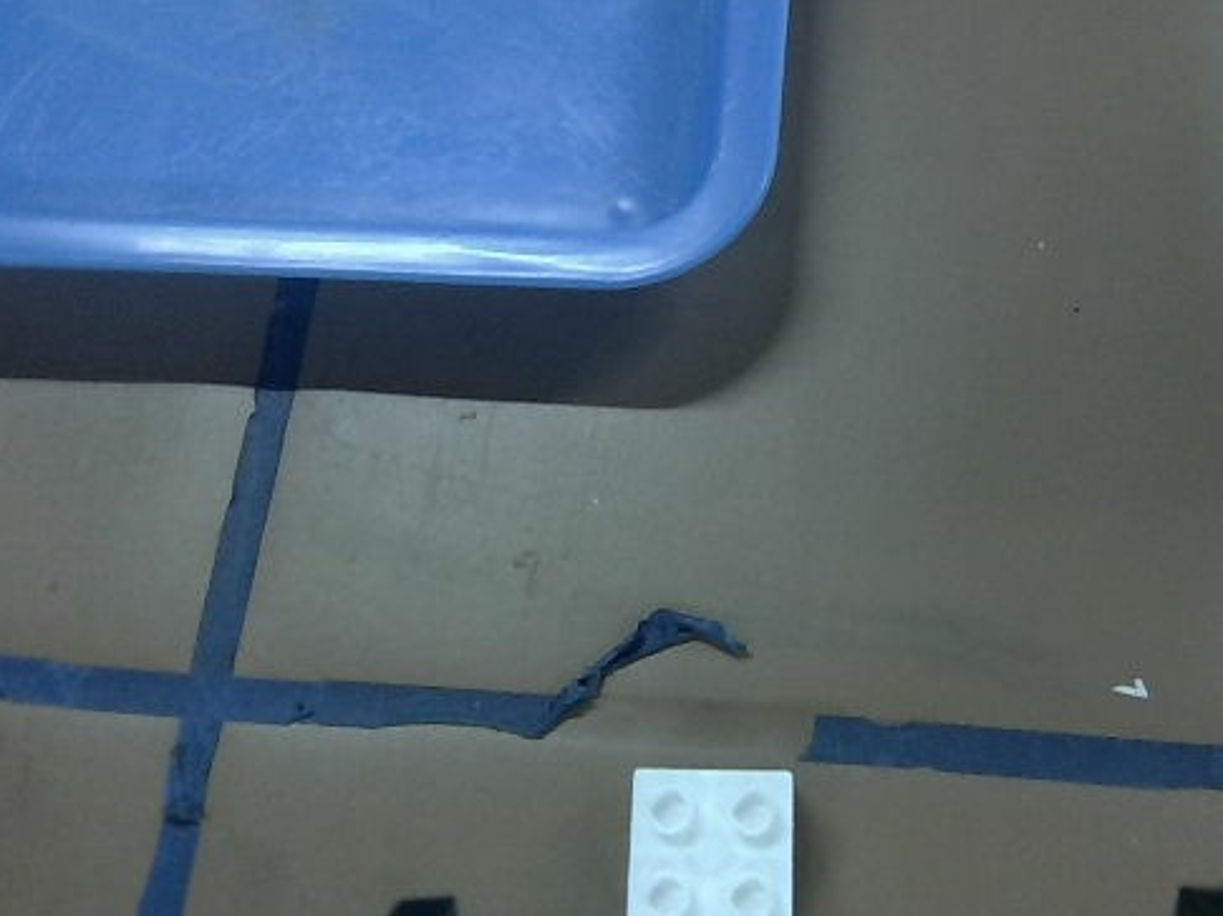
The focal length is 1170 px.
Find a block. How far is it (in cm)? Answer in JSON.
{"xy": [709, 828], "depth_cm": 22.7}
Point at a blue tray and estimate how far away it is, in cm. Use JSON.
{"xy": [324, 84], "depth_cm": 31.2}
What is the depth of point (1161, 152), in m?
0.294
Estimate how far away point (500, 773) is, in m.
0.252
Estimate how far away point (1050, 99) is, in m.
0.301
